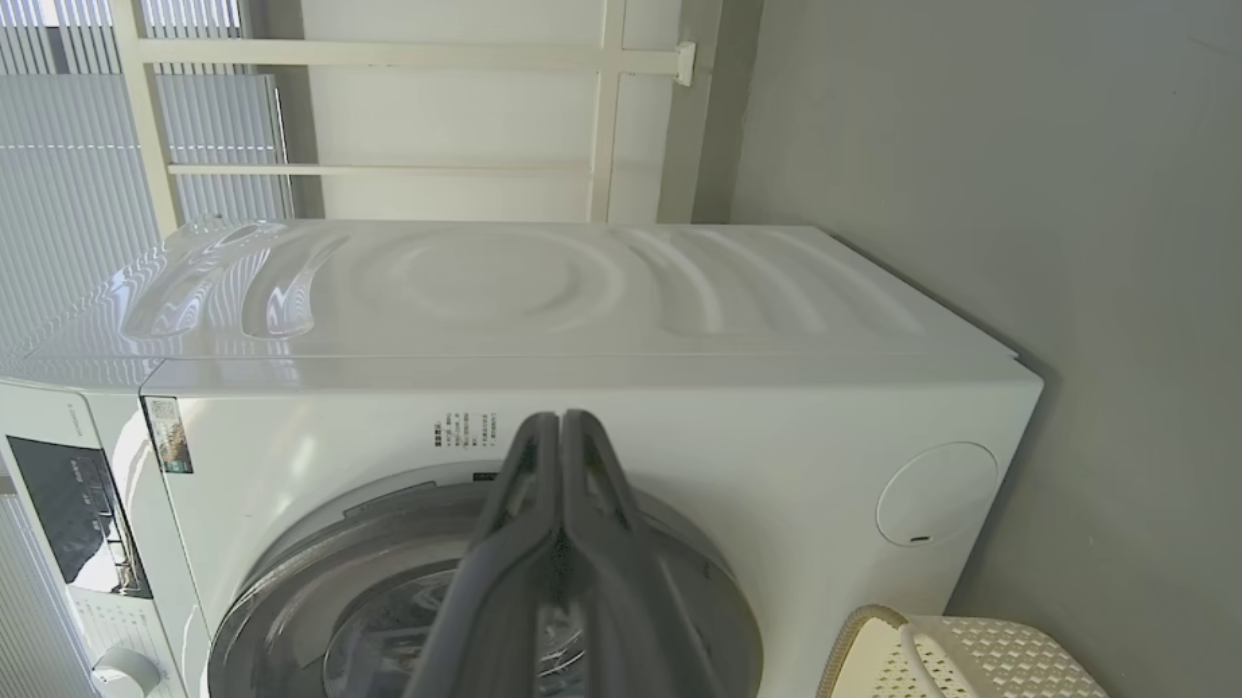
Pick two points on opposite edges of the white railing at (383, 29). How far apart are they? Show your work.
True size ≈ 80.9 cm
Opposite edges: (116, 37), (625, 22)
Apparent size = √((625 − 116)² + (37 − 22)²) = 509 px
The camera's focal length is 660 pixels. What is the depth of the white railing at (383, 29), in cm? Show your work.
Depth = focal length × true size ÷ apparent size = 660 × 80.9 ÷ 509 = 104.9 cm
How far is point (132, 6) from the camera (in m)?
0.97
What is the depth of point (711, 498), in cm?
53.1
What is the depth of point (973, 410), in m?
0.51
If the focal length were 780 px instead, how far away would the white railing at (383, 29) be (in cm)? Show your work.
Depth = focal length × true size ÷ apparent size = 780 × 80.9 ÷ 509 = 124.0 cm
